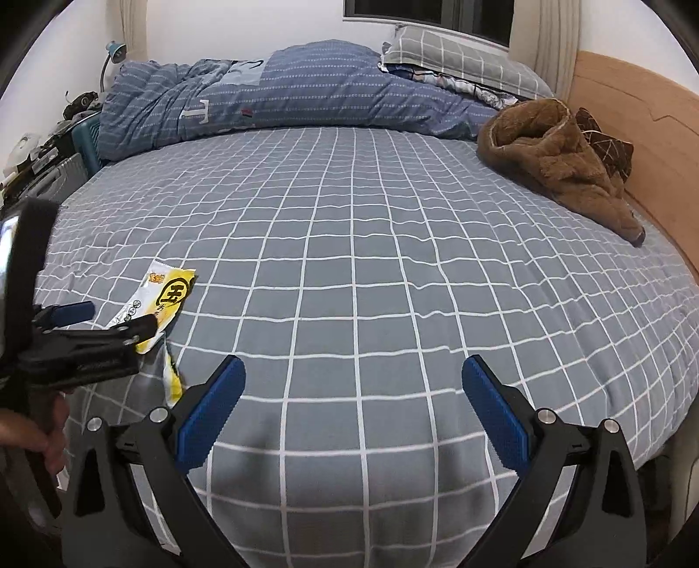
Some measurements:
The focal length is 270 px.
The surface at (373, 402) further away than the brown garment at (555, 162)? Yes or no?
No.

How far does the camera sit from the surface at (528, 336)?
21.7 cm.

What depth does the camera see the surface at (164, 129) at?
65.3 cm.

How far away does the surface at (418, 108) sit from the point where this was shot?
67.7 cm.

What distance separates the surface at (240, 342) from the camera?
20.2 cm.

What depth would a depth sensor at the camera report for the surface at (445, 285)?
25.9 cm.

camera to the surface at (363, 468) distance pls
13.6 cm.

